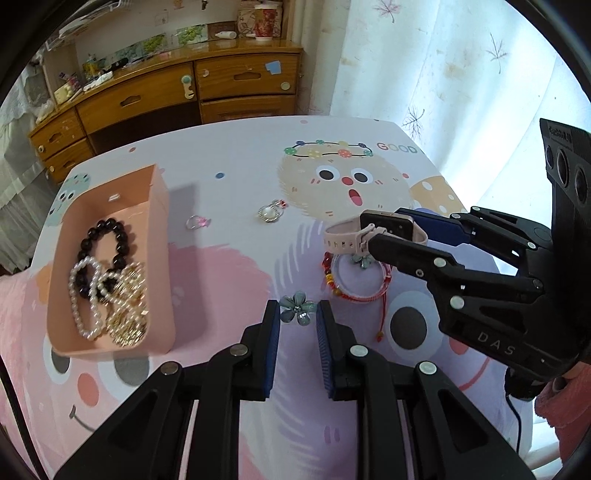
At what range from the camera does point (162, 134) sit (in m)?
0.303

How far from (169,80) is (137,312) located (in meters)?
0.737

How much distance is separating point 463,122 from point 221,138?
36.3 cm

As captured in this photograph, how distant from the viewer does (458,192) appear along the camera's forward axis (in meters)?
0.283

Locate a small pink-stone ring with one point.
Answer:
[198,222]

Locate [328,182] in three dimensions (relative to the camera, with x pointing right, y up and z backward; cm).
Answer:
(4.1, 8.1, -26.1)

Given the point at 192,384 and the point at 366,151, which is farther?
the point at 366,151

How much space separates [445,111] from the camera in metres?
0.243

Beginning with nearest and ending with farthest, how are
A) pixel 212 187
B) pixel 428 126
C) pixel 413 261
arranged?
1. pixel 413 261
2. pixel 212 187
3. pixel 428 126

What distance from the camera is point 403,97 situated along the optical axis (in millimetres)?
337

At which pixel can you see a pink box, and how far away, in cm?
[159, 228], 18.1 cm

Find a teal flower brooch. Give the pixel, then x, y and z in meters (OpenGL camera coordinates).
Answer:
(297, 308), at (0.002, -0.035, -0.135)

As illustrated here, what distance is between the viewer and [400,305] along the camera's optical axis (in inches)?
7.43

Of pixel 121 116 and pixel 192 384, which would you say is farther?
pixel 121 116

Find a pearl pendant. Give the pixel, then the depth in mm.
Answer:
(272, 212), 226 mm

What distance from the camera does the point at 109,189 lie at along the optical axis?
0.606 ft

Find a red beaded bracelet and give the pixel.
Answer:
(355, 284)

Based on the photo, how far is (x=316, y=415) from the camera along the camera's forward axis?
0.453ft

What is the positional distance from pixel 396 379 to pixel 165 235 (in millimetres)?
219

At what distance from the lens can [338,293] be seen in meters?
0.187

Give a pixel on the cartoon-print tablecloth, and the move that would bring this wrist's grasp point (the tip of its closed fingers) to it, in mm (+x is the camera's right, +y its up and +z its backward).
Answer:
[229,177], offset (-76, 122, -122)

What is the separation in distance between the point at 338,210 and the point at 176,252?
171 millimetres

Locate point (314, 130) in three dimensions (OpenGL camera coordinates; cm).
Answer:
(3.2, 18.8, -32.3)
